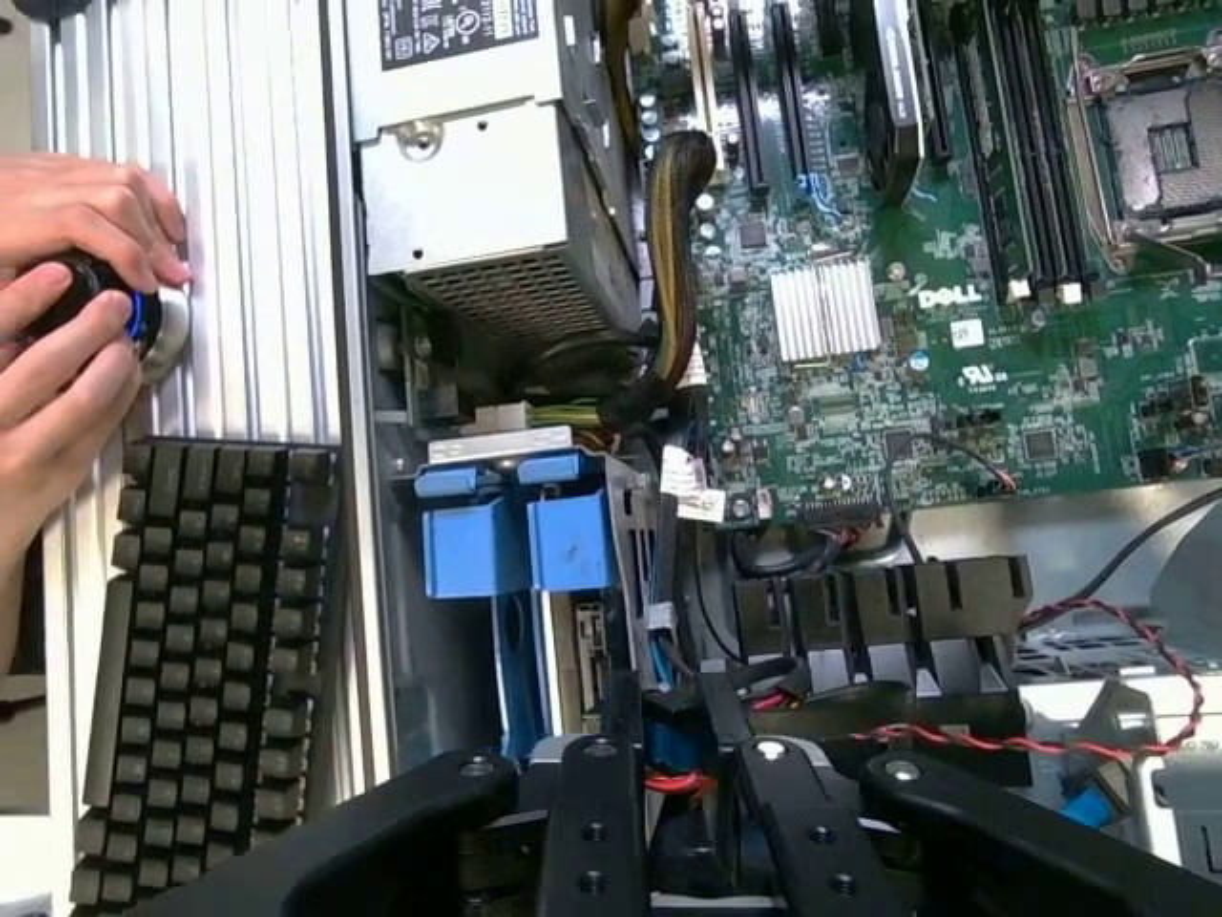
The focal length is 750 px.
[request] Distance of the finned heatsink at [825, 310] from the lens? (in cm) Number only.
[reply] 34.0
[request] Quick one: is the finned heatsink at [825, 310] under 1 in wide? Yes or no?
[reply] No.
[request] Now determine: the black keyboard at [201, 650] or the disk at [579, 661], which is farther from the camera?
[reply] black keyboard
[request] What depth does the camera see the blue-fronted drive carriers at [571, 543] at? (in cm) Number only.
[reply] 21.7
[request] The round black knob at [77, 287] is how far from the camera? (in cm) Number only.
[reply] 38.4
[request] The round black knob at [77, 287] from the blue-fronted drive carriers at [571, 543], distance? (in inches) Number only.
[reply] 13.1
